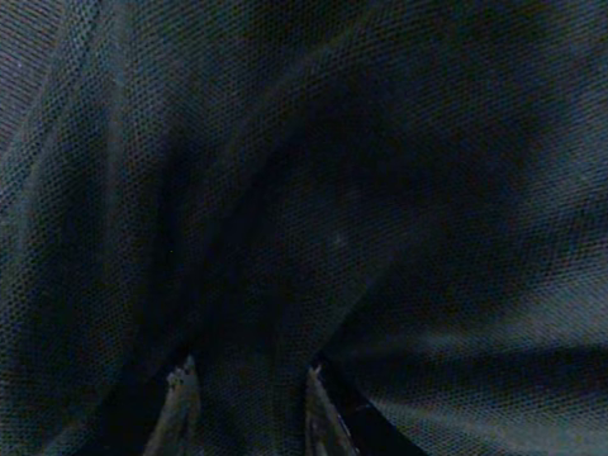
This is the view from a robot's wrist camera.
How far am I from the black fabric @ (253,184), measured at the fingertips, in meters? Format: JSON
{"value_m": 0.044}

